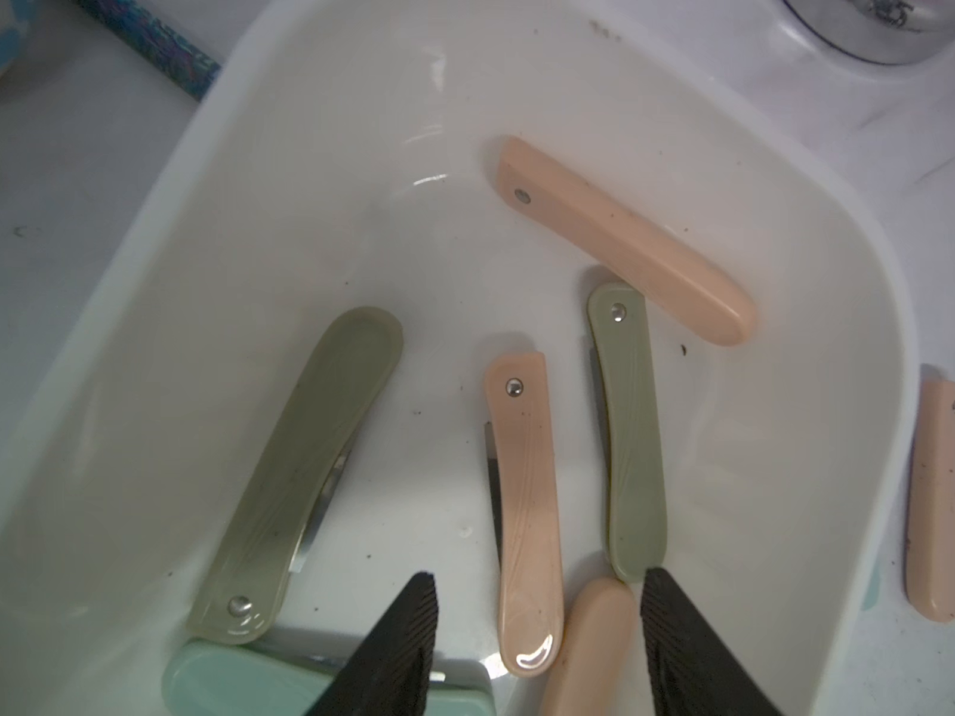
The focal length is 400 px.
L/R offset from the jaws to the mint knife at <228, 679> (metres; positive means right): -0.08
the storage box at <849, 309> ahead of fingertips along the tool axis (metres): 0.04
depth of the olive knife at <629, 433> (metres): 0.14
TCP correction for the olive knife at <629, 433> (metres; use signs: + is right and down): +0.04, +0.00
jaw alignment to the storage box (metres; use signs: + is right and down): +0.09, -0.05
forward gripper travel left to the peach fruit knife at <524, 515> (metres): 0.03
